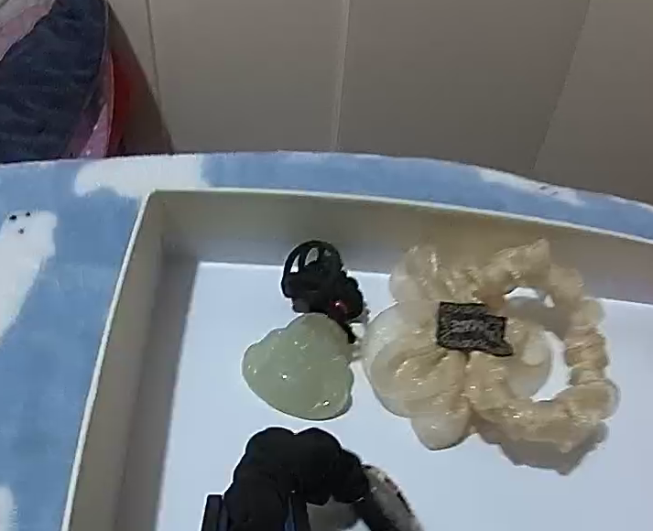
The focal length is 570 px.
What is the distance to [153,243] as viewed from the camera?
0.17 m

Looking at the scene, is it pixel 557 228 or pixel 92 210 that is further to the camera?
pixel 92 210

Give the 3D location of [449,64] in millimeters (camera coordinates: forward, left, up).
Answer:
(926, -216, 352)

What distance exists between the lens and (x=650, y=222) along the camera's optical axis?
25.1cm

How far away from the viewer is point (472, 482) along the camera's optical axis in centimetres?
15.6

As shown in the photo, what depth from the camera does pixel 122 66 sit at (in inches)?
35.22

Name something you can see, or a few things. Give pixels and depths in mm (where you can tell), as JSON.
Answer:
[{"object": "cream scrunchie", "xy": [493, 367], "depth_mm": 154}, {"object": "white tray", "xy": [117, 376], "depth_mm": 139}, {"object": "black ruffled band", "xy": [300, 459]}, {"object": "pale green jade pendant", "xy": [300, 372], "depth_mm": 163}]

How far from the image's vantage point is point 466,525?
14.7 cm

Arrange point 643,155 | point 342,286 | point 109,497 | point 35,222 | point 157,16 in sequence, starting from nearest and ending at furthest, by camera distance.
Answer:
point 109,497 → point 342,286 → point 35,222 → point 157,16 → point 643,155

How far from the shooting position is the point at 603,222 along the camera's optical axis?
24.2 cm

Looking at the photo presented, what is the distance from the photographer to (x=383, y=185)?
0.766 ft

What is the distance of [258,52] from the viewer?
2.964 ft

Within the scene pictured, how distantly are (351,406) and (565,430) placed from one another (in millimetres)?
65

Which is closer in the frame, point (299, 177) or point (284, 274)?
point (284, 274)

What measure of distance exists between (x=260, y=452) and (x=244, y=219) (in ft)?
0.28

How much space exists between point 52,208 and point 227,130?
2.758 feet

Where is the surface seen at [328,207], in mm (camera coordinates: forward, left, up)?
(179, -1, 18)

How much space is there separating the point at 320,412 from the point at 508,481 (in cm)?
6.2
